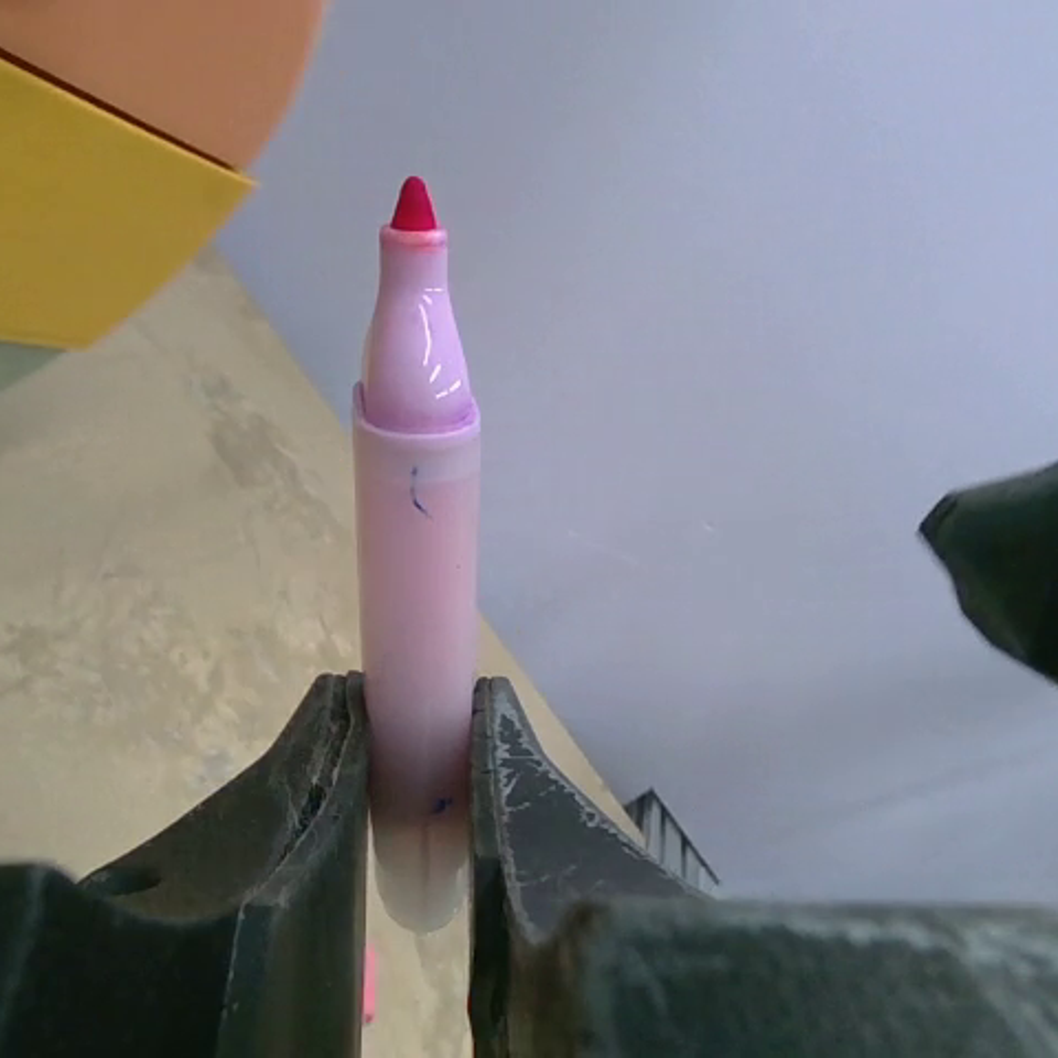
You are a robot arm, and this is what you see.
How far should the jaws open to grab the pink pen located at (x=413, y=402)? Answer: 1.4 cm
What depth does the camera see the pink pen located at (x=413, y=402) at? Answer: 10.3 cm
